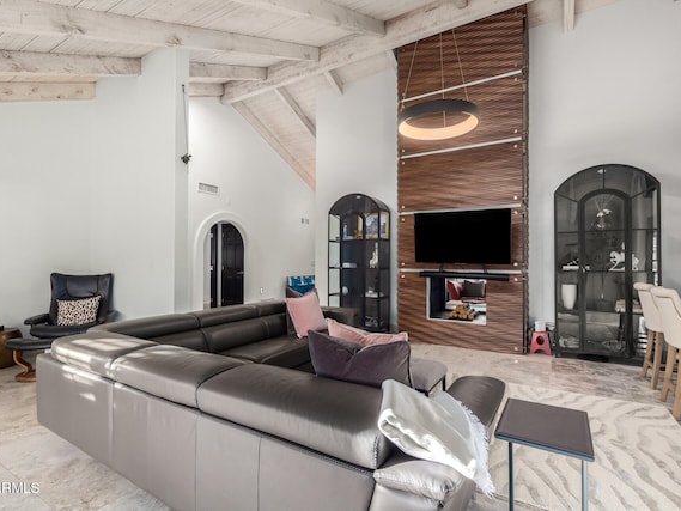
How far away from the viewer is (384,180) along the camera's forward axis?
647 centimetres

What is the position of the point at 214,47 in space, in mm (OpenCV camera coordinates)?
(-1514, -2507, 4738)

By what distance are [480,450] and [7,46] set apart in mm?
5557

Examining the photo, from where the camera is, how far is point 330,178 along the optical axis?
705 centimetres

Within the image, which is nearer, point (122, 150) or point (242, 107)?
point (122, 150)

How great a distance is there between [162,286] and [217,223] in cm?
338

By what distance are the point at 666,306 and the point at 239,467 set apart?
11.0ft

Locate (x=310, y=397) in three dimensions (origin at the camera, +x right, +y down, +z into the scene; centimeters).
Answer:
(-11, 51, 140)

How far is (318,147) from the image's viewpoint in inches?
282

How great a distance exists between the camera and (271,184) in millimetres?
8840

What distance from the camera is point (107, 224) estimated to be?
5444 mm

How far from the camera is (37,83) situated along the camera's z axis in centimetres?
508

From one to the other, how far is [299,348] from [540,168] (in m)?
4.00

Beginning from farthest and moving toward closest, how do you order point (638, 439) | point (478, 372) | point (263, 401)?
point (478, 372)
point (638, 439)
point (263, 401)

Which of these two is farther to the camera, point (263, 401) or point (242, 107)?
point (242, 107)

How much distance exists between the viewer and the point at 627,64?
4.77 m

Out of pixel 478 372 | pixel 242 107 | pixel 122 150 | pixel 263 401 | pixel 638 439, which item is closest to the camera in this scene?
pixel 263 401

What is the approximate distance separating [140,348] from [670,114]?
19.2 ft

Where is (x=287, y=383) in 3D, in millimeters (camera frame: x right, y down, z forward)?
(-203, 493, 1519)

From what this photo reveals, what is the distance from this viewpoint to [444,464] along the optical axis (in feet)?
3.64

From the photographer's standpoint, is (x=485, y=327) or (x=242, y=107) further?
(x=242, y=107)

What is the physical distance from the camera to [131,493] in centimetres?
206

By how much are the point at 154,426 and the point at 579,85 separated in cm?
585
